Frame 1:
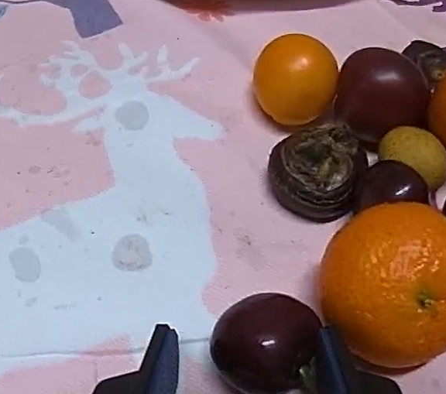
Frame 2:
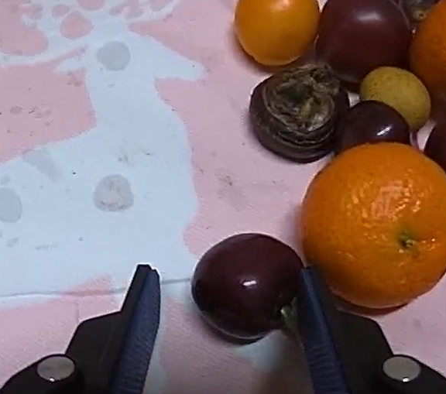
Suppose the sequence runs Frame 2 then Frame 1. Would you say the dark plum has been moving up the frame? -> No
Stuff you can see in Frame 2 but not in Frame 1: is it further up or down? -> Down
